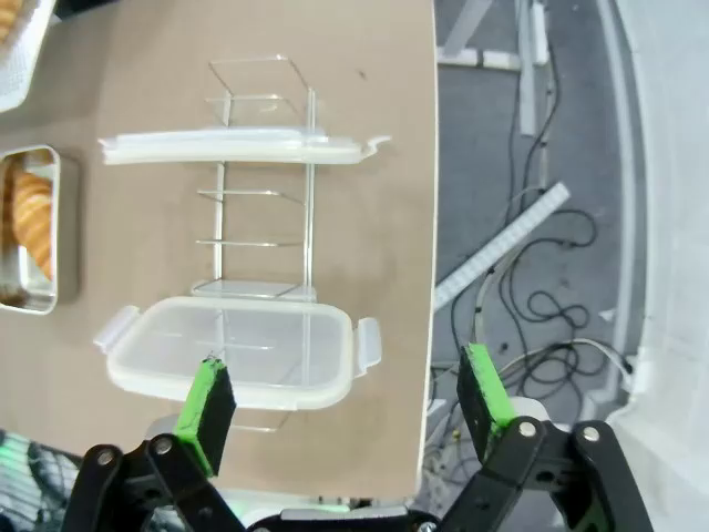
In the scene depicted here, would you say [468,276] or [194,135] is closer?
[194,135]

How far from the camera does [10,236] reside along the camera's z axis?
0.379 m

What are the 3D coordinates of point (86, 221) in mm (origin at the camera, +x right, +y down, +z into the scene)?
(-305, -60, 387)

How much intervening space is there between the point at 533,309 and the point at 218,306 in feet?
3.924

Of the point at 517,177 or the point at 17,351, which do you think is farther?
the point at 517,177

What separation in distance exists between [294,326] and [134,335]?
135mm

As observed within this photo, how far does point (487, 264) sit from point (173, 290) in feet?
3.537

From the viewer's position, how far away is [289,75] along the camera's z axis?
0.369m

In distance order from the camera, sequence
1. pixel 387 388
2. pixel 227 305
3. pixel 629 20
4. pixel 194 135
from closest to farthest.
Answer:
pixel 194 135, pixel 227 305, pixel 387 388, pixel 629 20

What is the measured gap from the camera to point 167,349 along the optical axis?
0.929ft

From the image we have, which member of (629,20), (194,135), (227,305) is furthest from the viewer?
(629,20)

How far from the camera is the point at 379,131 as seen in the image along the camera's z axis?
0.373 meters

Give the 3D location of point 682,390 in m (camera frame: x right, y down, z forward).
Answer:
(1.043, 0.372, 0.934)

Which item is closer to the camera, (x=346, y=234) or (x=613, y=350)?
(x=346, y=234)

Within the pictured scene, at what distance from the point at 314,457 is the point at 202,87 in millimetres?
415

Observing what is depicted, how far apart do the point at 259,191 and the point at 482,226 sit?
1.028 m

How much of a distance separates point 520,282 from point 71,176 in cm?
127.8

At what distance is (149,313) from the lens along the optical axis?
33.2 centimetres

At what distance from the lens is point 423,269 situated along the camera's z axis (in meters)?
0.386

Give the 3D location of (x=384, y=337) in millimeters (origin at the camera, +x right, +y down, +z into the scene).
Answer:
(30, 63, 394)

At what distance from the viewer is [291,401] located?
24.7cm

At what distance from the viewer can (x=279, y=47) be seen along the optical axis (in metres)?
0.366

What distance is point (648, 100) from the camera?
107.6cm
